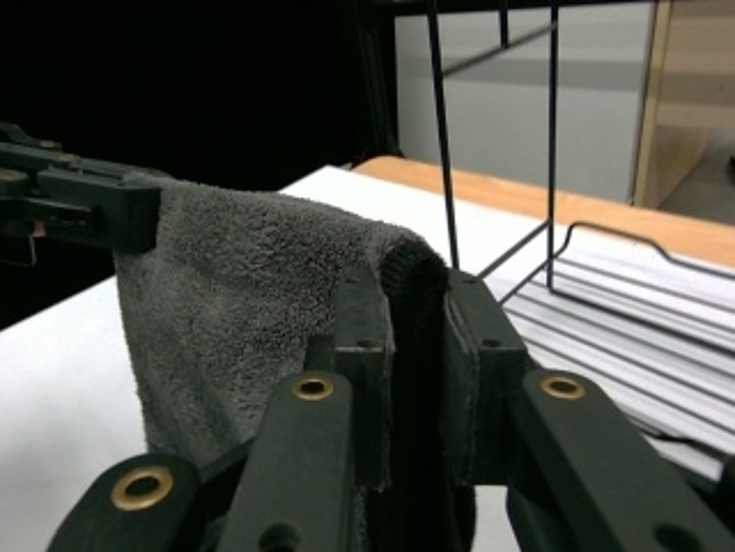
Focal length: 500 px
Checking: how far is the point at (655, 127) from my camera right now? 54.1 in
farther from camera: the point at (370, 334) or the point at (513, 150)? the point at (513, 150)
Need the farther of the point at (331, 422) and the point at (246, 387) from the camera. the point at (246, 387)
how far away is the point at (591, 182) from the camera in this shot 60.8 in
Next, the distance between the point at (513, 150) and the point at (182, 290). 61.4 in
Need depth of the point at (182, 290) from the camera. 6.3 in
